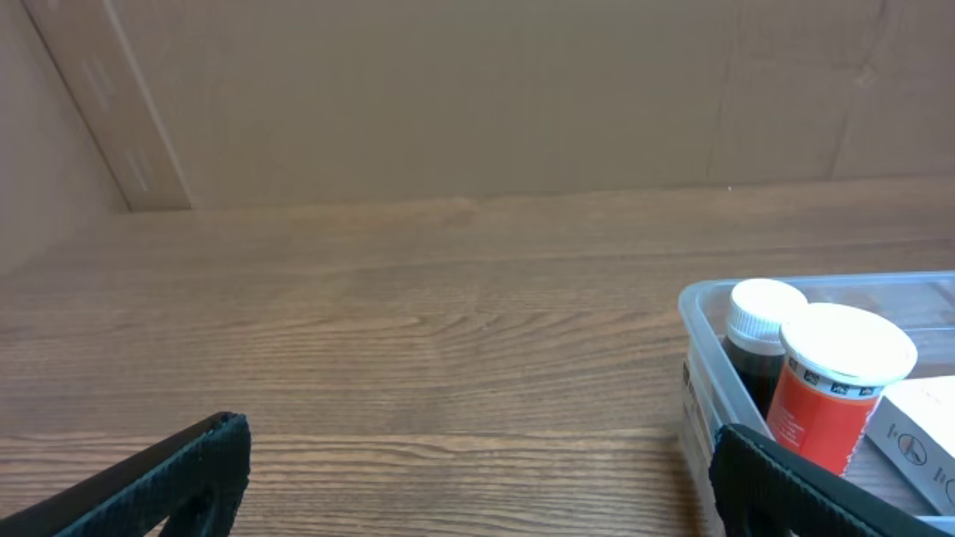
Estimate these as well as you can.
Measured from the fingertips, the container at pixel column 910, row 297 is 10 inches away.
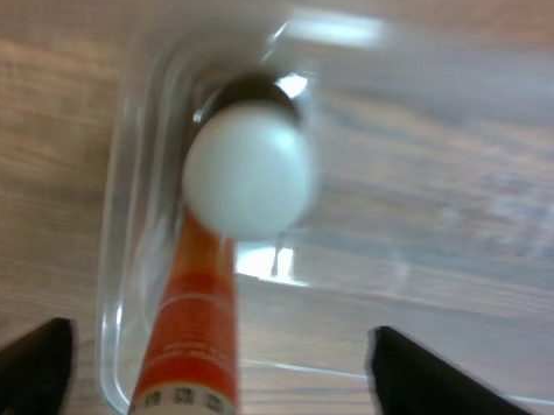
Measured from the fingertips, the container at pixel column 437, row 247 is 7 inches away.
